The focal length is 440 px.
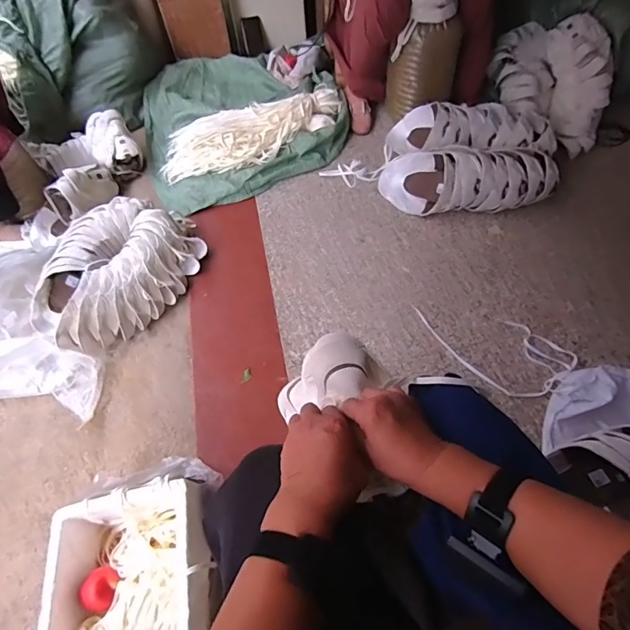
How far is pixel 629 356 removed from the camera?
3.112ft

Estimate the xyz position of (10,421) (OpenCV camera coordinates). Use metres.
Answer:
(-0.753, 0.263, 1.088)

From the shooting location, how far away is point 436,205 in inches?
47.83

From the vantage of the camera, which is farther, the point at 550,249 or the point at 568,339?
the point at 550,249

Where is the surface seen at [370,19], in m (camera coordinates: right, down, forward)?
(0.149, -0.801, 1.197)

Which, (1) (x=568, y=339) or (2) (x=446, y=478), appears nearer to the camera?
(2) (x=446, y=478)

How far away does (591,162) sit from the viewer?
4.160 feet

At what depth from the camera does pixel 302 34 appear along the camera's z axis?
69.39 inches

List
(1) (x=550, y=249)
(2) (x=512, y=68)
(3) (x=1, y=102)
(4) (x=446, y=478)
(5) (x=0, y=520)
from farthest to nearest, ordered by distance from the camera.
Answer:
(2) (x=512, y=68) > (3) (x=1, y=102) > (1) (x=550, y=249) > (5) (x=0, y=520) > (4) (x=446, y=478)

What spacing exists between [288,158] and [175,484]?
1.009m

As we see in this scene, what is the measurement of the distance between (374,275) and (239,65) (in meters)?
1.051

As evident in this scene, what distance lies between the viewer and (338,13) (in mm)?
1354

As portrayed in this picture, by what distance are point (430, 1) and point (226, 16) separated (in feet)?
2.702

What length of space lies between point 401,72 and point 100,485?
1.333 m

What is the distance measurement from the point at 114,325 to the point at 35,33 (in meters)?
1.029

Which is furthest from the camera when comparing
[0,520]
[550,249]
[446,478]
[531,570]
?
[550,249]

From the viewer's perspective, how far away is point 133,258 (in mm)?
1095

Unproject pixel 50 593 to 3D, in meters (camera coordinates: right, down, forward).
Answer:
(-0.429, 0.450, 0.714)

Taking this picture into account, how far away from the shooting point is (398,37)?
1.244m

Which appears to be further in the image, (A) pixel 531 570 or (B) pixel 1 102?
(B) pixel 1 102

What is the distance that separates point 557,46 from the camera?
130.4 centimetres

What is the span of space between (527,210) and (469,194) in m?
0.186

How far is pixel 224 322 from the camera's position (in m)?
1.086
